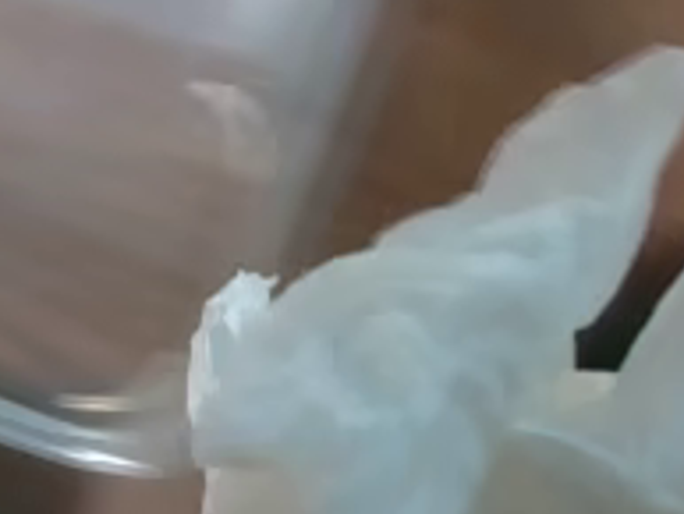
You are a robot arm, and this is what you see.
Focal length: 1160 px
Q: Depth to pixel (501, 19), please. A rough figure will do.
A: 36 centimetres
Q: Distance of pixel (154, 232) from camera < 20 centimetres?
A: No
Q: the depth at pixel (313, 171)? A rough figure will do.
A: 34 centimetres
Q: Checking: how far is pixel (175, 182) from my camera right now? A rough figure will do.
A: 34 centimetres
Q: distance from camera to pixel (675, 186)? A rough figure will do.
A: 35 centimetres
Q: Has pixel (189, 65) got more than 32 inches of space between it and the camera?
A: No
